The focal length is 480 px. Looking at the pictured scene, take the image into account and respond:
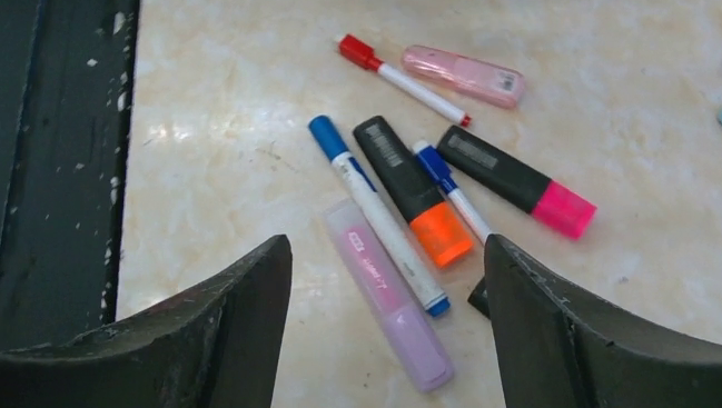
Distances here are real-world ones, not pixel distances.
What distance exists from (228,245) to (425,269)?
12.0cm

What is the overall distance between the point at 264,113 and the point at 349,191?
3.32 inches

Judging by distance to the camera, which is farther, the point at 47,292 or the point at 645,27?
the point at 645,27

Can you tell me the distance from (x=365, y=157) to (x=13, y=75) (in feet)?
0.798

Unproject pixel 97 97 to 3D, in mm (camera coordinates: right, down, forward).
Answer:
(-176, -72, 334)

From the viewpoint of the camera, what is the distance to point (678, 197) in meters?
0.299

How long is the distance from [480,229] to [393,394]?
0.350ft

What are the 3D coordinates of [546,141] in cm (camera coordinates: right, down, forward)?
(12.6, -4.2, 31.5)

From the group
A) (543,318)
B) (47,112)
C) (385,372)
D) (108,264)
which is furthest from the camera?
(47,112)

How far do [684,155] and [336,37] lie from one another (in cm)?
25.6

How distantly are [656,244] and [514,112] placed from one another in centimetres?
12.5

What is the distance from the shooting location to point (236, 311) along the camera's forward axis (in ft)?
0.327

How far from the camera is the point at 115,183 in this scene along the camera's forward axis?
315mm

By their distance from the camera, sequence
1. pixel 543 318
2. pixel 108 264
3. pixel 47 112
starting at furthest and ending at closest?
pixel 47 112 > pixel 108 264 > pixel 543 318

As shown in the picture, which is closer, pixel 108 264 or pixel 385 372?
pixel 385 372

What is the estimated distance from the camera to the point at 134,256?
301 millimetres

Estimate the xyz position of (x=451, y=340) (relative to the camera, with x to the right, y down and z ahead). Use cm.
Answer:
(5.3, 7.9, 27.7)

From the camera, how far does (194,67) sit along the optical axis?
34.2 centimetres

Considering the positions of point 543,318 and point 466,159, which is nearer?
point 543,318

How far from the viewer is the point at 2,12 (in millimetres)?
353

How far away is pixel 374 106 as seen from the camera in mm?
328

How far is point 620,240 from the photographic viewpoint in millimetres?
292

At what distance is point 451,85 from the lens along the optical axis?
0.323 meters
